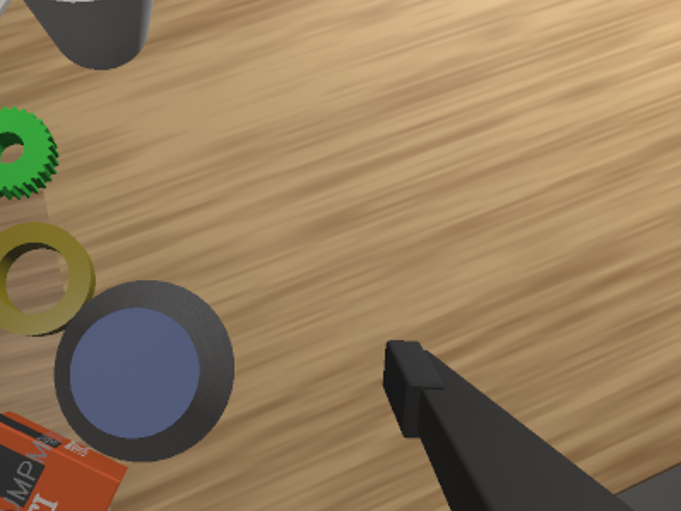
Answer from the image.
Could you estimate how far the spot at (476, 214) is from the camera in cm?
Around 36.6 centimetres.
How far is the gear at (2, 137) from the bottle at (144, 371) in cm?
Around 19.9 centimetres.
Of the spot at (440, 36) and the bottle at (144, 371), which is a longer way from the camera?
The spot at (440, 36).
